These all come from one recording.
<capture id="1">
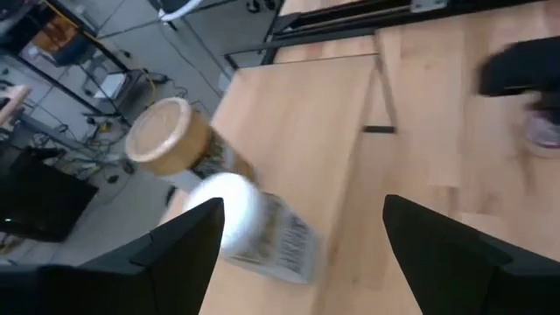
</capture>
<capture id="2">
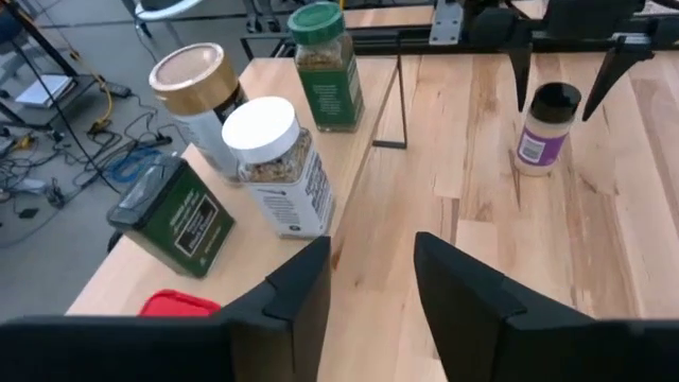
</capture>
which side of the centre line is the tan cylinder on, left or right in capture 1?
Left

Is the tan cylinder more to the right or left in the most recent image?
Left

